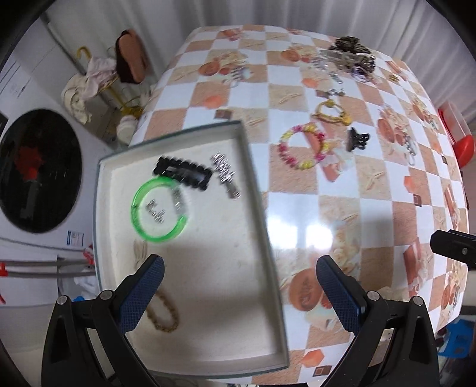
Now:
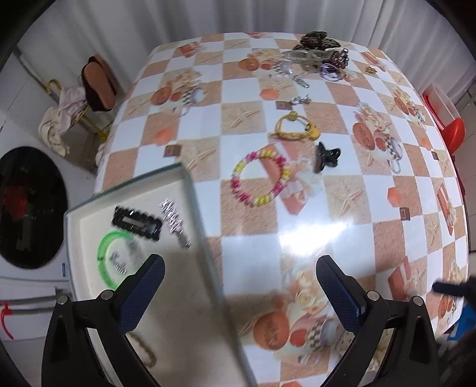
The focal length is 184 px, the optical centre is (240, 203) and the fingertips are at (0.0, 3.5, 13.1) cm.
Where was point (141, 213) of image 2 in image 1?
[190, 163]
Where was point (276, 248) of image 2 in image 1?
[315, 207]
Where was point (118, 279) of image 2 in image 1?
[152, 230]
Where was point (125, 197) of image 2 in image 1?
[172, 148]
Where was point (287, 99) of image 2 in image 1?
[325, 89]
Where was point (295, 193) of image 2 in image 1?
[332, 164]
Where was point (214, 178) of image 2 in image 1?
[263, 141]
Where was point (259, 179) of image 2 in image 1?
[303, 148]
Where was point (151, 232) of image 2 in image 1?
[199, 181]
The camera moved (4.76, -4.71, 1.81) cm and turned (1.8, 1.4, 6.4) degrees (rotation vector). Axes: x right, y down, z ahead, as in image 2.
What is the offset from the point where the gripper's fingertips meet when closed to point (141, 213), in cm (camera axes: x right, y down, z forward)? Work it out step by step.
Match in image 1: (190, 163)
Lens distortion: too large to triangulate
Estimated depth ≈ 19.5 cm
Right of the camera ≈ -11.7 cm
Down from the camera ≈ 1.2 cm
From the fingertips = (right, down, depth) − fingertips = (-11.7, 1.2, 19.5) − (0.0, 3.5, 13.1) = (-11.7, -2.3, 6.4) cm
Is that point where the fingertips would close? no
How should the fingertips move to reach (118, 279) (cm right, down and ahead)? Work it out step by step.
Match in image 1: (152, 230)
Lens distortion: too large to triangulate
Estimated depth ≈ 18.1 cm
Right of the camera ≈ -15.4 cm
Down from the camera ≈ 9.7 cm
From the fingertips = (right, down, depth) − fingertips = (-15.4, 9.7, 18.1) − (0.0, 3.5, 13.1) = (-15.4, 6.2, 5.0) cm
Is that point where the fingertips would close? no
